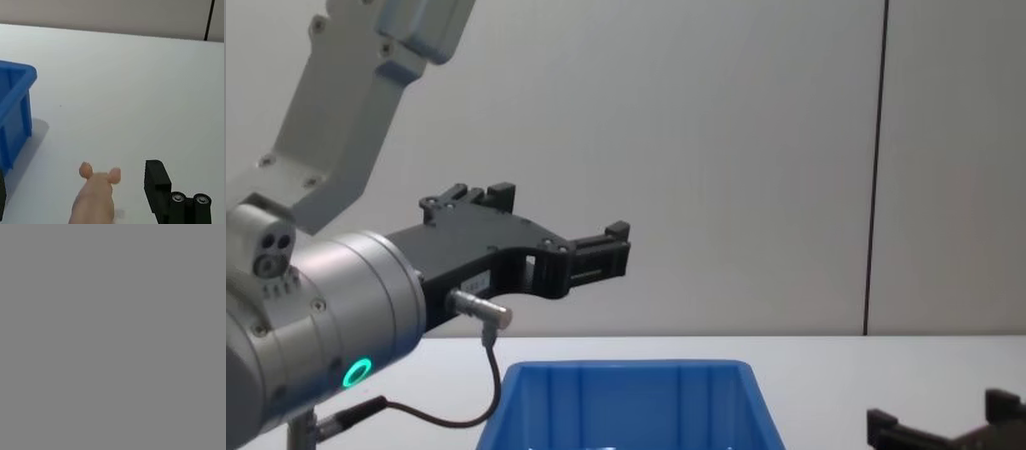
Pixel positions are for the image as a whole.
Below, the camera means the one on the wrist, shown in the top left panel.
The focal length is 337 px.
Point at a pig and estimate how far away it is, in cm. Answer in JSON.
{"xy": [92, 210], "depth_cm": 21.5}
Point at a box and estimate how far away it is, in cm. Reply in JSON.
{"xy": [8, 114], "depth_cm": 27.3}
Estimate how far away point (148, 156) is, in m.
0.322
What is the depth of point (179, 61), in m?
0.466
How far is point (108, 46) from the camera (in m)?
0.509
